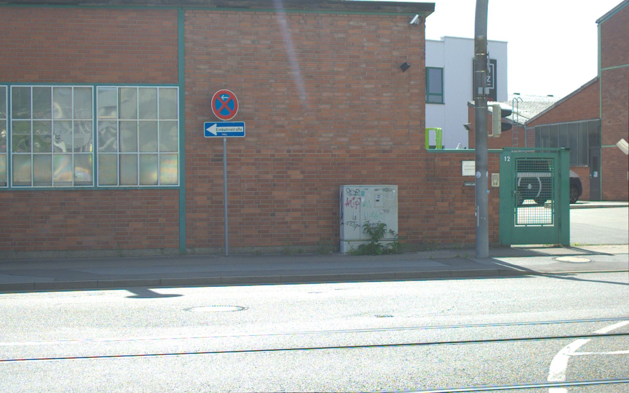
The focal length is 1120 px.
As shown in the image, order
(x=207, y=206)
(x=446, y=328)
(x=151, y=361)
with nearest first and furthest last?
(x=151, y=361) → (x=446, y=328) → (x=207, y=206)

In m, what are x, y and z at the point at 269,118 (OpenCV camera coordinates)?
(-0.86, -1.46, 22.38)

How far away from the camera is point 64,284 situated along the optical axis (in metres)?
18.1

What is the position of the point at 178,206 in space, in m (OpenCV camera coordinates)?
(-2.64, 0.28, 22.13)

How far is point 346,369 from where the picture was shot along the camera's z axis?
29.2 feet

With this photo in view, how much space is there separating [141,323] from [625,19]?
1394 inches

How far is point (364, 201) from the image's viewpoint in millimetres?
22378

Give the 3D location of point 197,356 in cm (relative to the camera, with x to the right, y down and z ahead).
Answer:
(-100, 141, 973)

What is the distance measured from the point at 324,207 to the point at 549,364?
1385 centimetres

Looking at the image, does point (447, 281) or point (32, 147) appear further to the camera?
point (32, 147)

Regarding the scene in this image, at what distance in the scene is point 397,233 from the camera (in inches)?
886

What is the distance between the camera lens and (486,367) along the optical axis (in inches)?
352

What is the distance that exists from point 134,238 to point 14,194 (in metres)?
2.43

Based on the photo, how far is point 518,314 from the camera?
12881 mm

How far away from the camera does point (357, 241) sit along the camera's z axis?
22.4m

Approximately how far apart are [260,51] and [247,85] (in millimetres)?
733

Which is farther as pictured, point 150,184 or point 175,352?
point 150,184

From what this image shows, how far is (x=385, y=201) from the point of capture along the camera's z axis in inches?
884

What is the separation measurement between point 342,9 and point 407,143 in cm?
300

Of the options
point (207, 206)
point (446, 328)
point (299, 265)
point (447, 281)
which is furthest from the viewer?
point (207, 206)

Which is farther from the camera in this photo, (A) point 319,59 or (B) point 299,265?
(A) point 319,59

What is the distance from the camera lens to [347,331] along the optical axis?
11314 mm

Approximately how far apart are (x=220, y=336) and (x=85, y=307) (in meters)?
3.99
